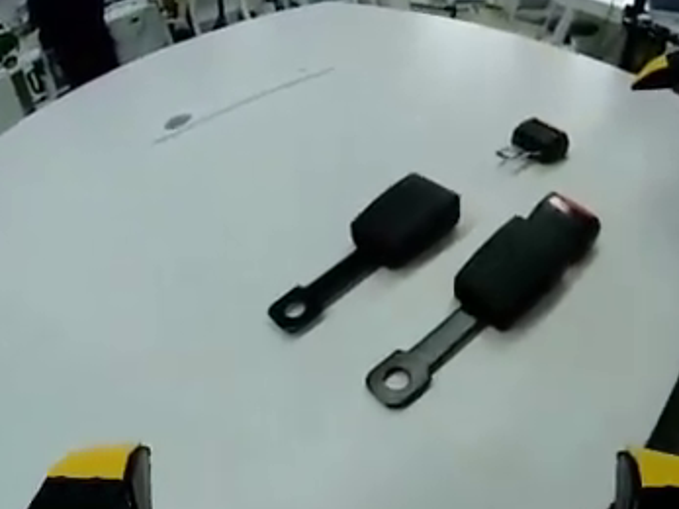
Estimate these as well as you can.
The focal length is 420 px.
3D distance between point (x=333, y=357) and point (x=216, y=200) = 19.6 cm.
farther item, point (x=423, y=318) vs point (x=216, y=200) = Point (x=216, y=200).
depth reading for point (x=378, y=341) = 24.7 cm.
Euclidean point (x=423, y=318)–point (x=198, y=488) = 17.0 cm.
